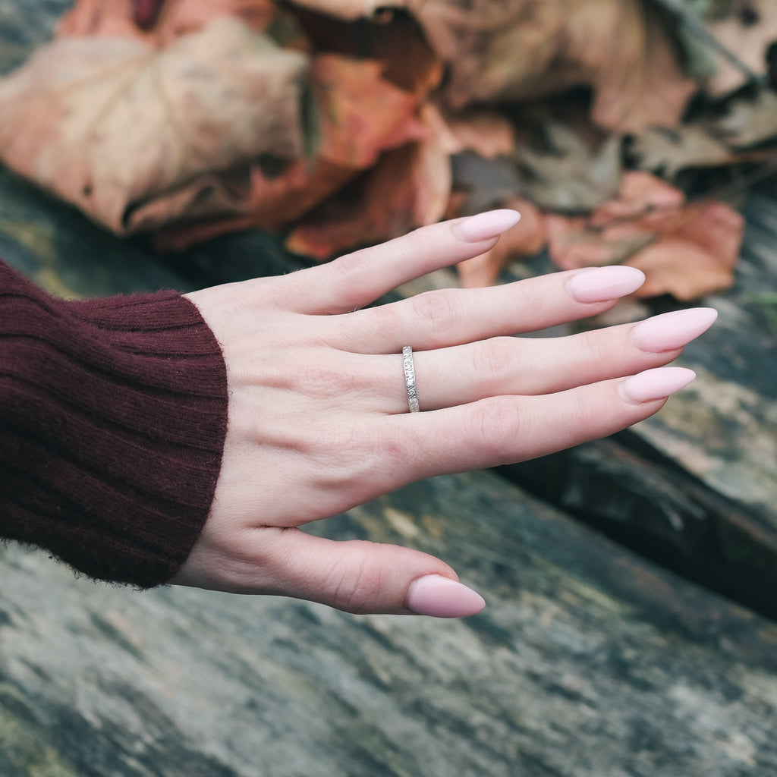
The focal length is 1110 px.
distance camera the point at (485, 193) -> The camera is 35.7 cm from the point at (485, 193).
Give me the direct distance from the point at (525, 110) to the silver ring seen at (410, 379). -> That's roughly 13.7 cm.
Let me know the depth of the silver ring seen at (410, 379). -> It's 29.6 cm away.
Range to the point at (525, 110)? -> 38.6 cm, roughly.
